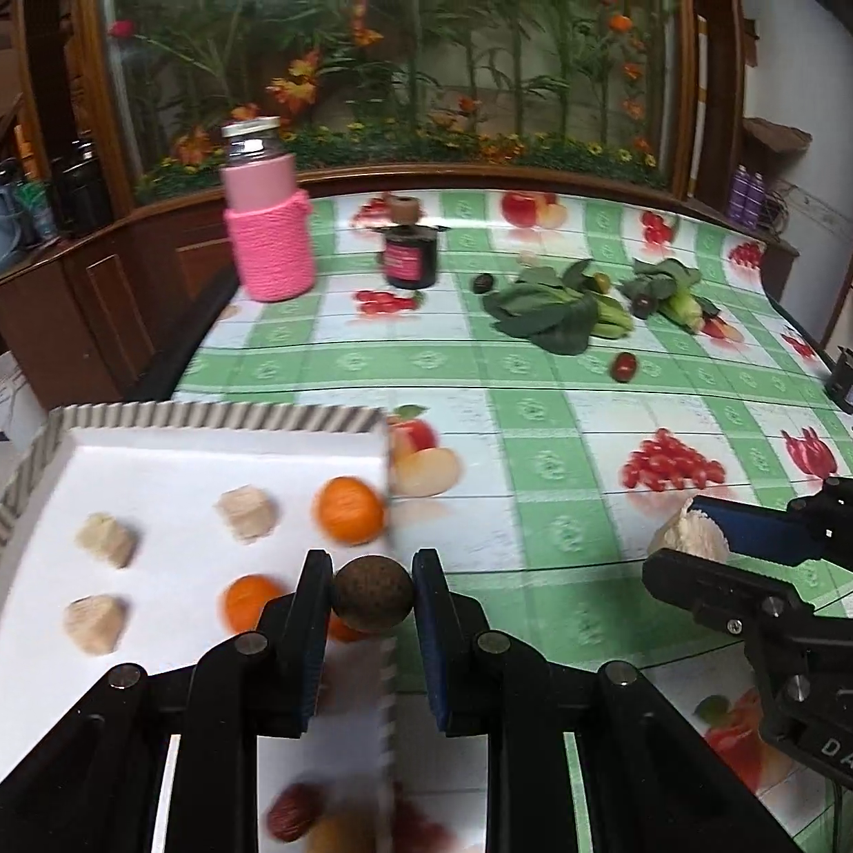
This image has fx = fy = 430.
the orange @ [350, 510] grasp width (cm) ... 3
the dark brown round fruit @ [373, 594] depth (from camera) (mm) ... 107
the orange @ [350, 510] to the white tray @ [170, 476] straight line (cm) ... 12
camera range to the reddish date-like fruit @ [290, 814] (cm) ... 11
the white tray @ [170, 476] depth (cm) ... 24
